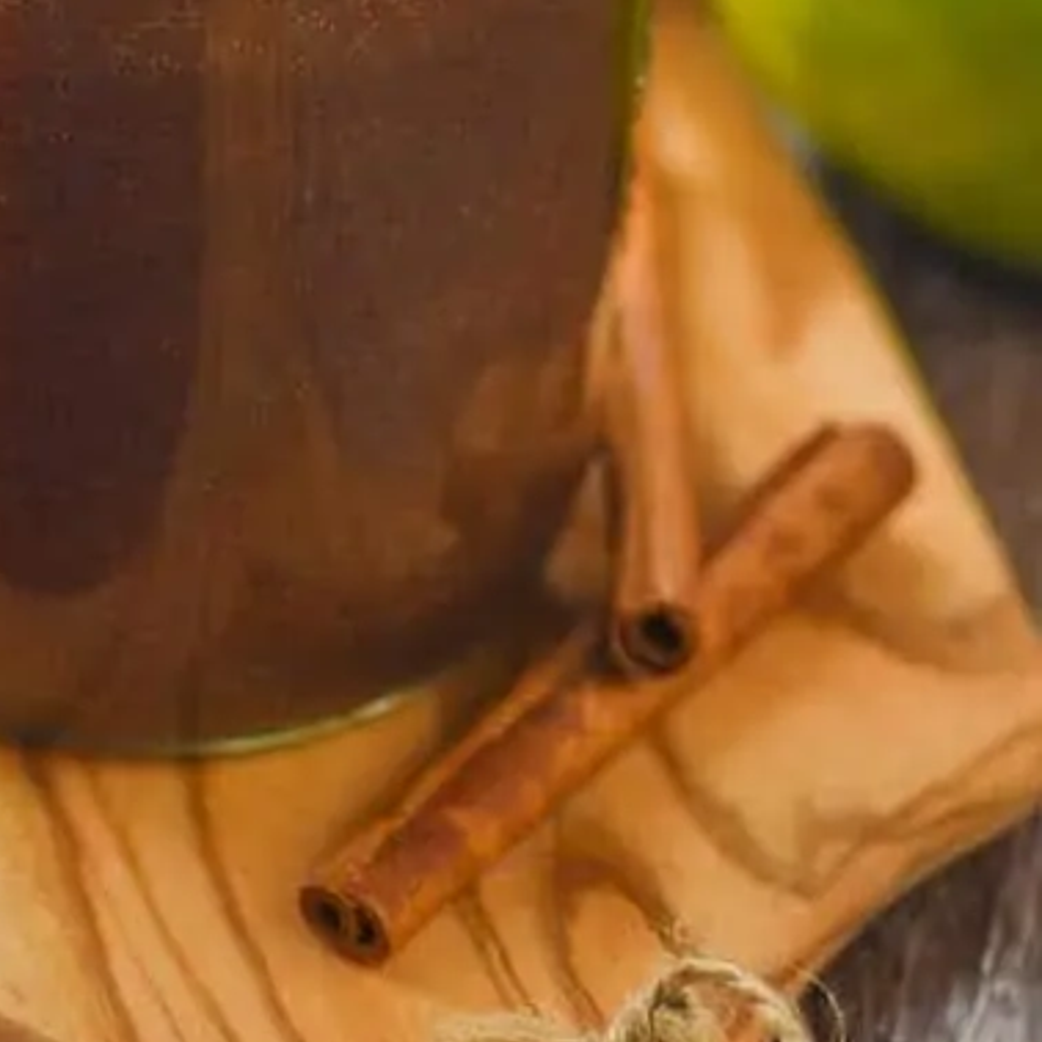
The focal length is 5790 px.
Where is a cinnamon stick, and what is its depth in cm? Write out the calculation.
Location: (599, 701)
Edge pixels: (323, 938), (902, 442)
Apparent span = sqrt((902 - 323)^2 + (938 - 442)^2) = 762 px
Real span: about 6.1 cm
Depth = focal length * real span / apparent span = 5790 * 6.1 / 762 = 46.4 cm
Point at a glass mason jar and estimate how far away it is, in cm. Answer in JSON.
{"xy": [155, 6], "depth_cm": 41.9}
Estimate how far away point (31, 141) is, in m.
0.427
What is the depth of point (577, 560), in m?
0.486
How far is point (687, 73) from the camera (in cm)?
54.1
